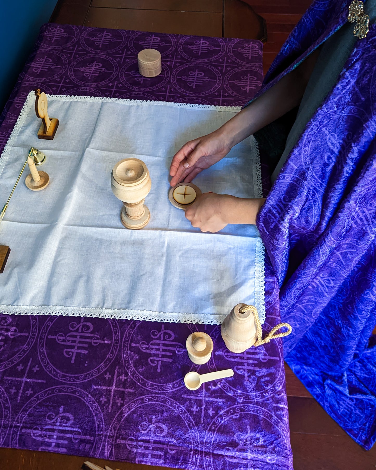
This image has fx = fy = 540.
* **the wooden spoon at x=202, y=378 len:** 8.3cm
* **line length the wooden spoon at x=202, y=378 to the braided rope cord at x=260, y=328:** 12.5cm
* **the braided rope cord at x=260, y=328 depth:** 89.2cm
